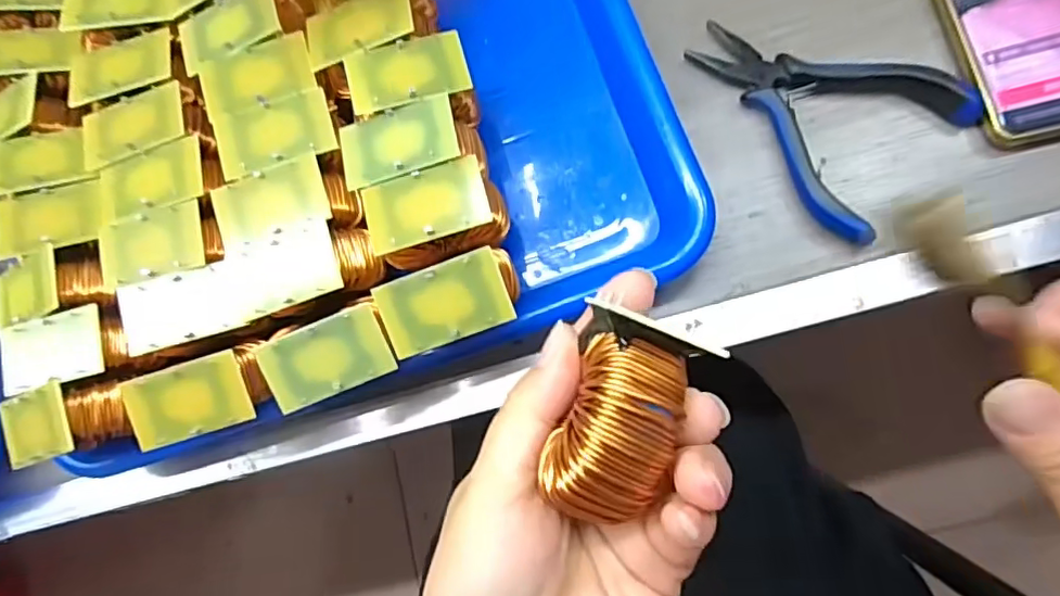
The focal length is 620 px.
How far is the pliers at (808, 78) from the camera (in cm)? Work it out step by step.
Edges: (684, 57), (875, 232)
Real size across the line of sight ≈ 11.6 cm
Size in pixels = √((875 - 684)² + (232 - 57)²) = 259 px
Distance = focal length · real size / size in pixels = 620 · 11.6 / 259 = 27.8 cm
